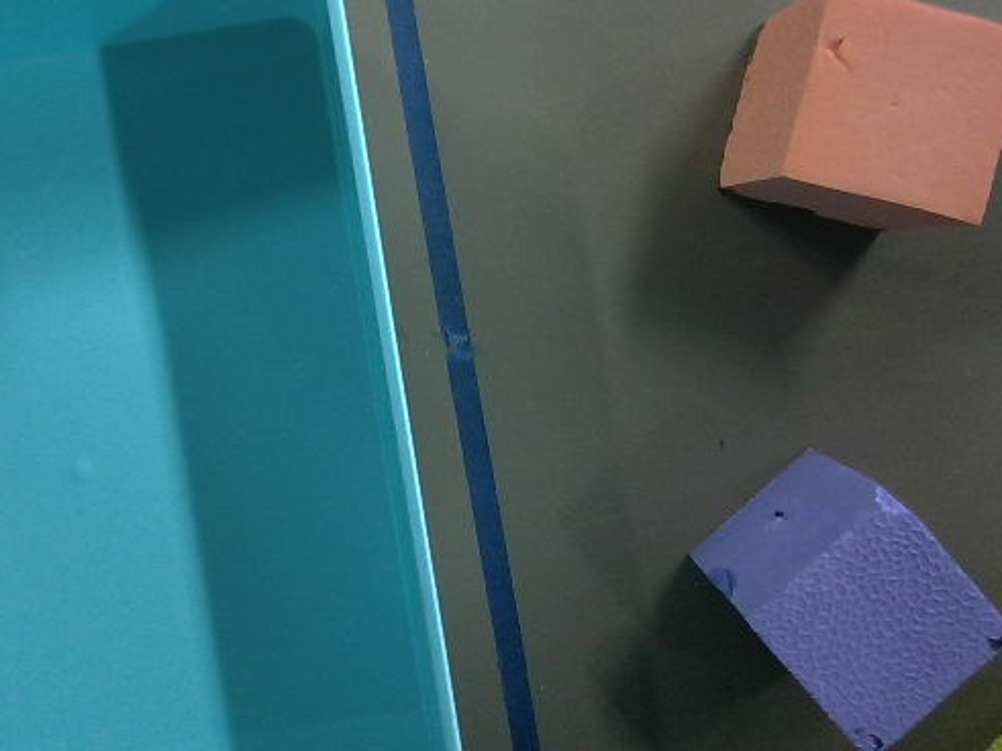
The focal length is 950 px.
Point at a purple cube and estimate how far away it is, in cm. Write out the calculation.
Pixel: (831, 568)
Edge pixels: (781, 657), (927, 530)
Apparent size = sqrt((927 - 781)**2 + (657 - 530)**2) = 194 px
Real size ~ 5.9 cm
Distance = focal length * real size / apparent size = 950 * 5.9 / 194 = 28.9 cm
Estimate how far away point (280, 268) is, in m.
0.34
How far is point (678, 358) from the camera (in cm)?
34.6
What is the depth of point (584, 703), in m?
0.35
